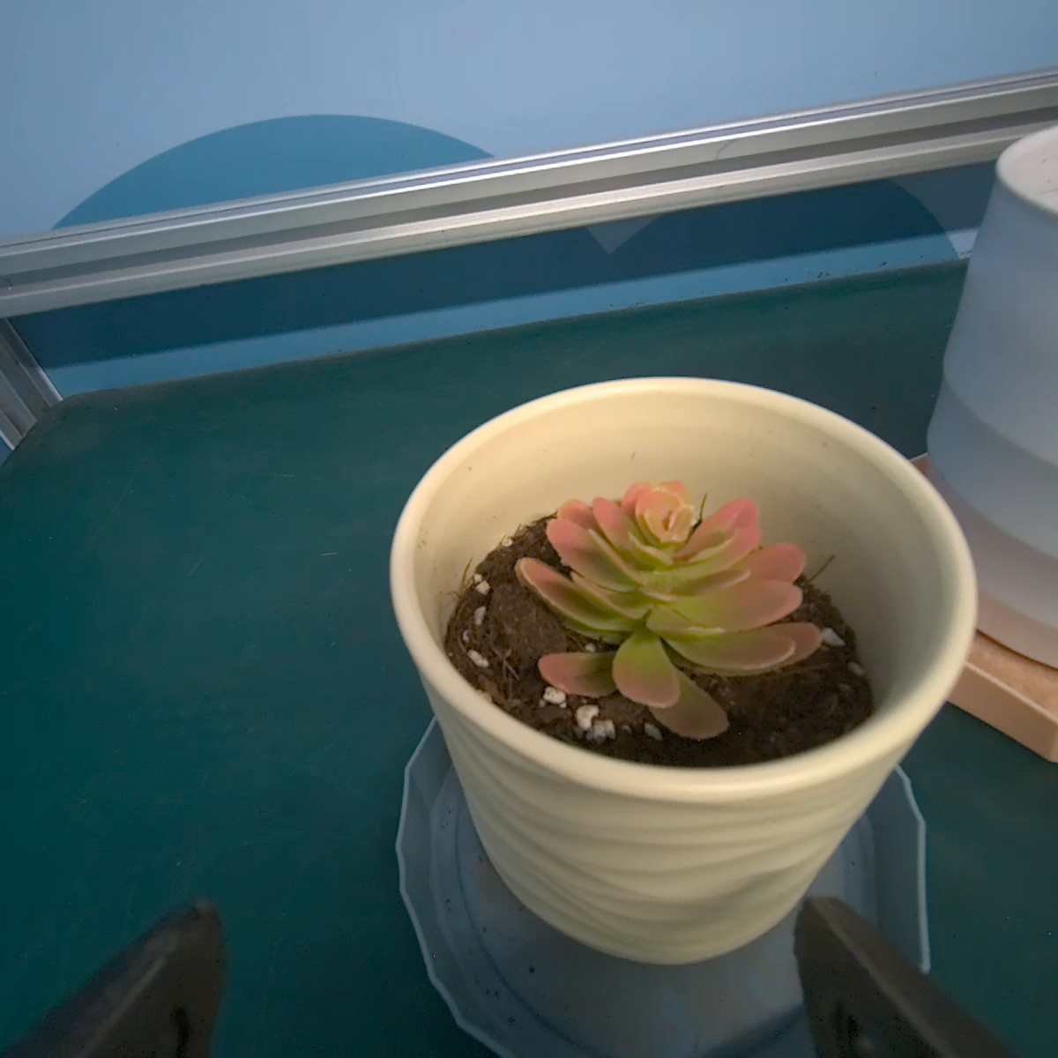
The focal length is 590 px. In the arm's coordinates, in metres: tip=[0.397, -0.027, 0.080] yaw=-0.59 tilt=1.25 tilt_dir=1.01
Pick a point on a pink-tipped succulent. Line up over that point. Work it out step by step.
Pink-tipped succulent: at (668, 601)
Where the gripper would land: (545, 998)
Gap right in the picture ≈ 0.035 m
Gap up in the picture ≈ 0.055 m
Picture right, in the arm's axes = (cos(yaw), sin(yaw)) = (cos(-0.59), sin(-0.59)) = (0.831, -0.556)
Picture up, in the arm's axes = (-sin(yaw), cos(yaw)) = (0.556, 0.831)
Move = gap right × picture right + gap up × picture up = 0.035 × (0.831, -0.556) + 0.055 × (0.556, 0.831) = (0.060, 0.026) m
Goal = tip + move = (0.397, -0.027) + (0.060, 0.026) = (0.457, -0.001) m
Length of the move = √(0.060² + 0.026²) = 0.065 m
Already lined up (within 0.02 m)? 0.065 ≥ 0.02, so no
